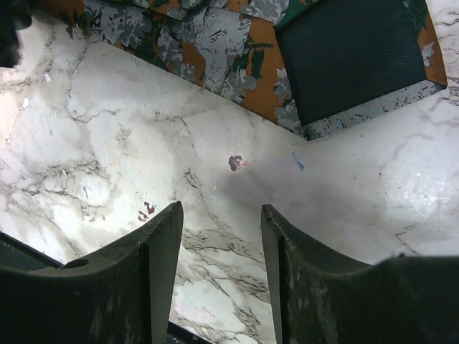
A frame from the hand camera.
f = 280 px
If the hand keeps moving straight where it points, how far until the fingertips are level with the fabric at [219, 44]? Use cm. 6.4 cm forward.
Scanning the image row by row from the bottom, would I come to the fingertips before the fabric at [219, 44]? Yes.
